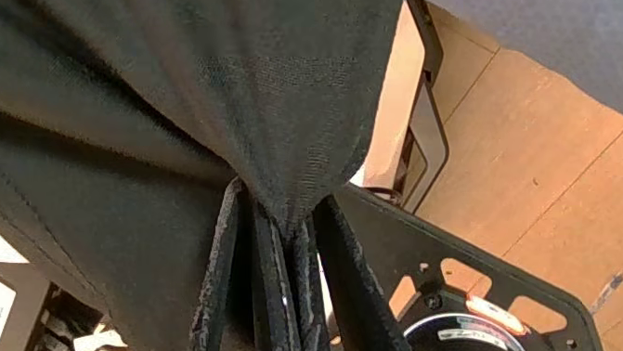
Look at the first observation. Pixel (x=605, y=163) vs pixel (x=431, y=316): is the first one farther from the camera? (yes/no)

yes

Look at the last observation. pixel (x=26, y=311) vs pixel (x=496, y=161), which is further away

Pixel (x=496, y=161) lies farther out.

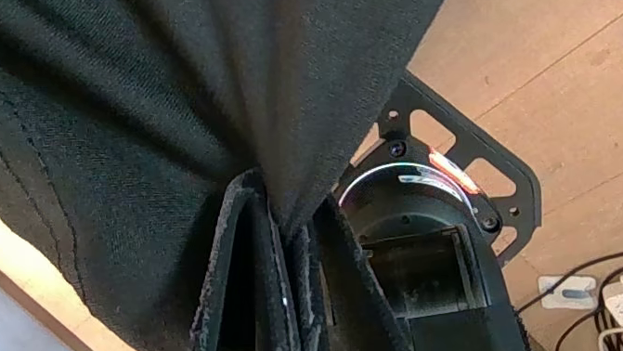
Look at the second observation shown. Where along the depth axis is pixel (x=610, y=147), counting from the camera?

Looks like 130.3 cm.

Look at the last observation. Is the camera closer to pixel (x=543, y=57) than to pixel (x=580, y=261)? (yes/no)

yes

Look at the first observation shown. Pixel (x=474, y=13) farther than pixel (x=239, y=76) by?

I'd say 22.4 cm.

